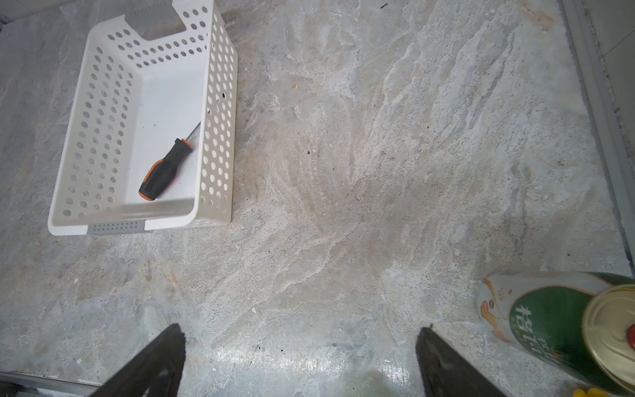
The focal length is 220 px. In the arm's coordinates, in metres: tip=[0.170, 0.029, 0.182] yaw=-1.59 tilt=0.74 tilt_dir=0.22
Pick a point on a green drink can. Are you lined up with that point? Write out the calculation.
Green drink can: at (563, 315)
Going straight down, the gripper lands at: (338, 292)
Gap right in the picture: about 0.143 m
Gap up in the picture: about 0.000 m
Picture right, in the arm's axes = (cos(yaw), sin(yaw)) = (cos(-1.59), sin(-1.59)) = (-0.019, -1.000)
Picture up, in the arm's axes = (-sin(yaw), cos(yaw)) = (1.000, -0.019)
Move = gap right * picture right + gap up * picture up = 0.143 * (-0.019, -1.000) + 0.000 * (1.000, -0.019) = (-0.003, -0.143) m
Goal = tip + move = (0.170, 0.029) + (-0.003, -0.143) = (0.167, -0.114) m
Distance to move = sqrt((-0.003)^2 + (-0.143)^2) = 0.143 m
Lined up (within 0.02 m)? 0.143 >= 0.02, so no
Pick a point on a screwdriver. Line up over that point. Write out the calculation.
Screwdriver: at (161, 174)
Going straight down, the gripper lands at: (338, 292)
Gap right in the picture: about -0.253 m
Gap up in the picture: about 0.154 m
Picture right, in the arm's axes = (cos(yaw), sin(yaw)) = (cos(-1.59), sin(-1.59)) = (-0.019, -1.000)
Picture up, in the arm's axes = (-sin(yaw), cos(yaw)) = (1.000, -0.019)
Move = gap right * picture right + gap up * picture up = -0.253 * (-0.019, -1.000) + 0.154 * (1.000, -0.019) = (0.159, 0.250) m
Goal = tip + move = (0.170, 0.029) + (0.159, 0.250) = (0.329, 0.279) m
Distance to move = sqrt(0.159^2 + 0.250^2) = 0.296 m
Lined up already (within 0.02 m)? 0.296 >= 0.02, so no
